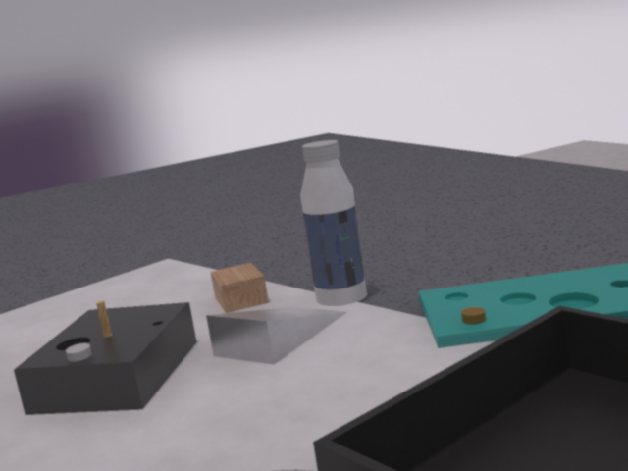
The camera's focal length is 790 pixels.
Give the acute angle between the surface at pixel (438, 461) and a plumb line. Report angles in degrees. 90
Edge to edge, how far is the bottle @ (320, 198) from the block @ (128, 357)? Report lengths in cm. 11.3
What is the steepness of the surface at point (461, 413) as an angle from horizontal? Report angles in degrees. 90
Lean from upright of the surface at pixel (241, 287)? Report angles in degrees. 0
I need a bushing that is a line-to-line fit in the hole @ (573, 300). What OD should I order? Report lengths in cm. 3.5
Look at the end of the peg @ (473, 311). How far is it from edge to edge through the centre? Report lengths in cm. 1.7
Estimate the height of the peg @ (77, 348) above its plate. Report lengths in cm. 0.6
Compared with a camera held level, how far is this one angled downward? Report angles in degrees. 14
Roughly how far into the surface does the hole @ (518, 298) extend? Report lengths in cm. 0.4
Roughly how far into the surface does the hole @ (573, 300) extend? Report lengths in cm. 0.6
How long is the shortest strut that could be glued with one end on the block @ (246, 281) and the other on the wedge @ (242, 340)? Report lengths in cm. 2.8
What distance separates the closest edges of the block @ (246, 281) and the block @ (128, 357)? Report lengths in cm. 6.4
